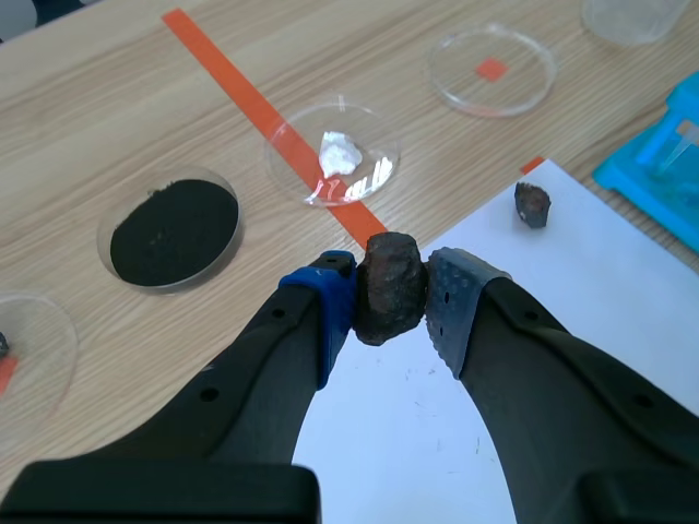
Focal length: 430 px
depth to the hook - Hook not visible
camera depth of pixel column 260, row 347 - 0.086 meters
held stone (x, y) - column 390, row 286
